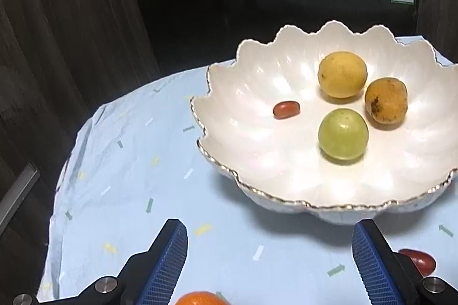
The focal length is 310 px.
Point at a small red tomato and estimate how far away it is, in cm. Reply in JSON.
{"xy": [286, 109], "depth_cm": 34.0}
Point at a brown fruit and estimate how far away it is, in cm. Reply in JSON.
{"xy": [386, 100], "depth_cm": 29.5}
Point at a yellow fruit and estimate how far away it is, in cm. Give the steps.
Pixel: (343, 74)
Opposite edges: (317, 76), (367, 76)
Apparent size = 367 - 317 = 50 px
Physical size ≈ 5.6 cm
Distance = focal length × physical size / apparent size = 310 × 5.6 / 50 = 34.7 cm
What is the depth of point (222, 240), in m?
0.252
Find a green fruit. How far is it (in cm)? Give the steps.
Pixel: (343, 135)
Opposite edges: (343, 108), (343, 164)
Apparent size = 164 - 108 = 56 px
Physical size ≈ 5.1 cm
Distance = focal length × physical size / apparent size = 310 × 5.1 / 56 = 28.2 cm
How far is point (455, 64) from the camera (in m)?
0.285
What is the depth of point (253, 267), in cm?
23.2
